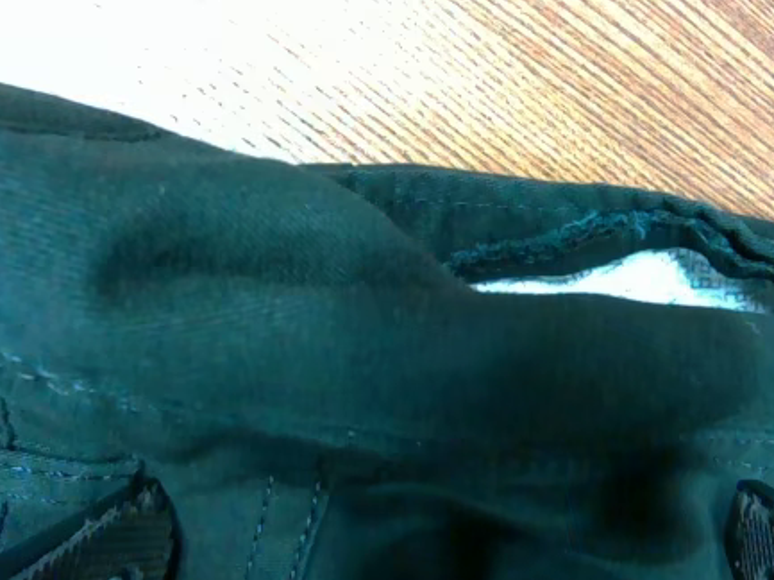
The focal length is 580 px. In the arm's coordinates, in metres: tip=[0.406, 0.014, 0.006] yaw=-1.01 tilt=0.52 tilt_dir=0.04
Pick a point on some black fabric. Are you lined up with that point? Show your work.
Black fabric: pixel (440, 453)
Spot straight below the gripper: (422, 478)
Error right in the image: about 0.003 m
Error up in the image: about 0.005 m
Image right, in the arm's axes = (cos(yaw), sin(yaw)) = (cos(-1.01), sin(-1.01)) = (0.532, -0.847)
Image up, in the arm's axes = (-sin(yaw), cos(yaw)) = (0.847, 0.532)
Move = error right * image right + error up * image up = 0.003 * (0.532, -0.847) + 0.005 * (0.847, 0.532) = (0.006, 0.000) m
New position = tip + move = (0.406, 0.014) + (0.006, 0.000) = (0.412, 0.014) m
Length of the move = sqrt(0.006^2 + 0.000^2) = 0.006 m
Lined up (within 0.02 m)? 0.006 < 0.02, so yes
